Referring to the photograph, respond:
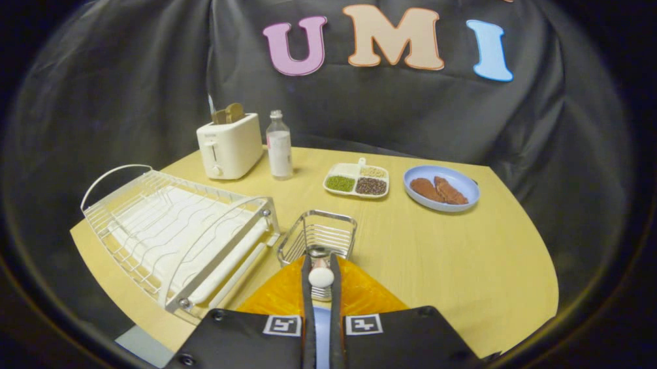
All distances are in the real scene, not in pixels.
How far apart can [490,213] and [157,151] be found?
118.3cm

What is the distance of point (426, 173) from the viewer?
20.42 inches

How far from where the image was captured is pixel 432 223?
1.223ft

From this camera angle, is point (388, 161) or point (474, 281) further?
point (388, 161)

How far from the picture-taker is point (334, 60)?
2.074 ft

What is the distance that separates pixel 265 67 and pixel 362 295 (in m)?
0.908

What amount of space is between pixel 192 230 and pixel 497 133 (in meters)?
0.939

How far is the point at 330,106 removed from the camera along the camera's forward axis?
73.5cm

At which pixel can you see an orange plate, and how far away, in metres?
(367, 297), 0.090 metres

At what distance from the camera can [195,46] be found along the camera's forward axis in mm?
625

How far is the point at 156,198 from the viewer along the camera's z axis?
0.438m

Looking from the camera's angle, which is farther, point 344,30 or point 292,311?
point 344,30

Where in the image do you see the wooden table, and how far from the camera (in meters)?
(456, 258), 0.293 meters

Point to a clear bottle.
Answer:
(279,146)

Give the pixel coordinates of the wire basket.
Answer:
(321, 233)

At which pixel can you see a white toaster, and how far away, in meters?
(229, 146), 0.473 meters

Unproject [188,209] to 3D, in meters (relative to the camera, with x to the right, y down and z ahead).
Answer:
(-0.315, 0.069, 0.406)

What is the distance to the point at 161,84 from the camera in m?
0.595

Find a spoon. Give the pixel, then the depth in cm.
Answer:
(321,276), 11.1 cm

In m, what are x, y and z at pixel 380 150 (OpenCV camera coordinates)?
(0.193, -0.144, 0.768)

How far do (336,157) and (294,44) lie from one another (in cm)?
53.8

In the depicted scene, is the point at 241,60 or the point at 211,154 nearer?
the point at 211,154

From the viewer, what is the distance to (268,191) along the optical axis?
19.08 inches
